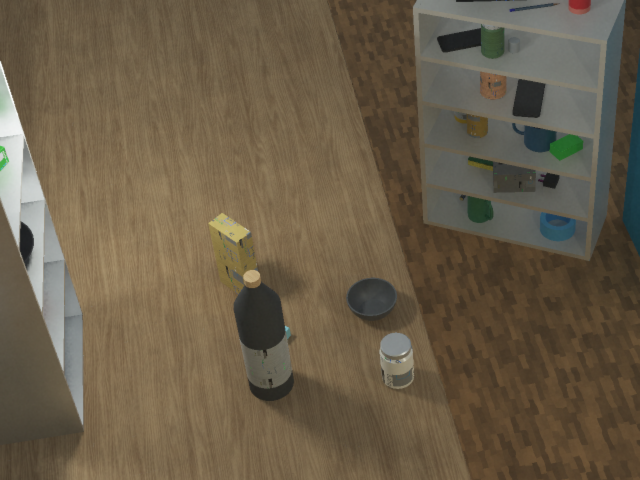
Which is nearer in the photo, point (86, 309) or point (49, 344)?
point (49, 344)

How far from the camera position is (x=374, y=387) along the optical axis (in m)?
2.620

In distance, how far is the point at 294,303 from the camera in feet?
9.150

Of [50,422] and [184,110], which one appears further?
[184,110]

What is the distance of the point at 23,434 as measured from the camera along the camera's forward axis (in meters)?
2.590

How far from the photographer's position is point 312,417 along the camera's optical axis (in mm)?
2584

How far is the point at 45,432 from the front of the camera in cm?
259.4

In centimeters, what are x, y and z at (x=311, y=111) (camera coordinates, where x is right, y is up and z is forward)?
(-2.0, 30.4, 320.5)

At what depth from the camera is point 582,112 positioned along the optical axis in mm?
3722

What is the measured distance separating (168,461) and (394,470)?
1.395 feet

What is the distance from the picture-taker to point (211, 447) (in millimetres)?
2556

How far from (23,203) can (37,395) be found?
36.4 cm

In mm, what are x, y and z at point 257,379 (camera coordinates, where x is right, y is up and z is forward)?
(-119, -266, 2578)

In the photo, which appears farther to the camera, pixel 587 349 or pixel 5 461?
pixel 587 349

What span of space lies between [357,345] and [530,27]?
1190 millimetres

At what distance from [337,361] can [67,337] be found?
0.561 m

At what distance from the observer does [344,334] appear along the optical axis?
8.922 ft
